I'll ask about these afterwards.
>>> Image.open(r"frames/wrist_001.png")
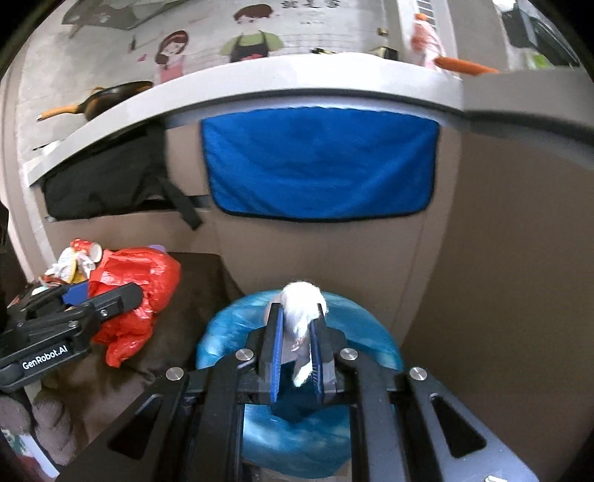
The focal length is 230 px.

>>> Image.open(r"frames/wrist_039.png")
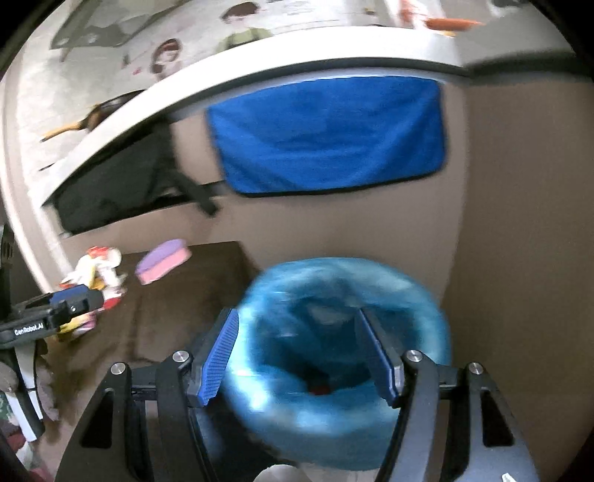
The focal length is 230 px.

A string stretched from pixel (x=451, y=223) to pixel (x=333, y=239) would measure 21.7cm.
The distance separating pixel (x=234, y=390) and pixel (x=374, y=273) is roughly 21.2cm.
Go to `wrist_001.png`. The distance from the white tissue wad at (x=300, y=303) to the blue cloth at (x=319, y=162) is 24.3cm.
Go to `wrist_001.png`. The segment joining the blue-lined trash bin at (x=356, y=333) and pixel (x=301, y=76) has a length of 33.4cm.
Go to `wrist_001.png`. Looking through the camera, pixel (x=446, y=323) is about 31.6cm away.
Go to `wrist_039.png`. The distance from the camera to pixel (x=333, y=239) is 38.9cm.
